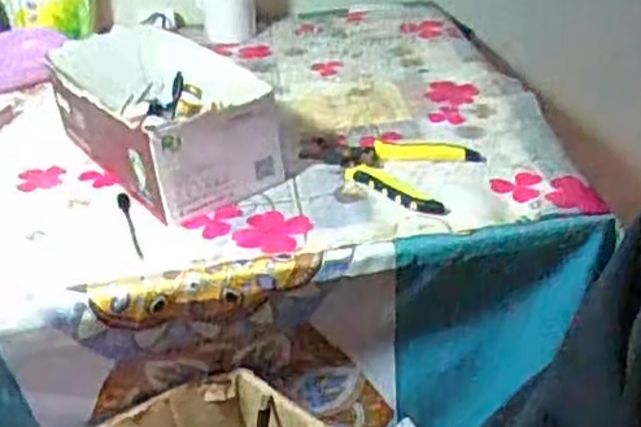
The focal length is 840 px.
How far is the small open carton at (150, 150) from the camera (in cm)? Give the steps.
Edge pixels: (61, 121), (282, 121)
Physical size across the view ≈ 22.2 cm
Size in the image = 282 - 61 = 221 px
Distance = focal length · physical size / size in the image = 840 · 22.2 / 221 = 84.4 cm
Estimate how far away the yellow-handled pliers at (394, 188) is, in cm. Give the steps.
Edge pixels: (301, 143), (484, 160)
Physical size across the view ≈ 17.8 cm
Size in the image = √((484 - 301)² + (160 - 143)²) = 184 px
Distance = focal length · physical size / size in the image = 840 · 17.8 / 184 = 81.3 cm
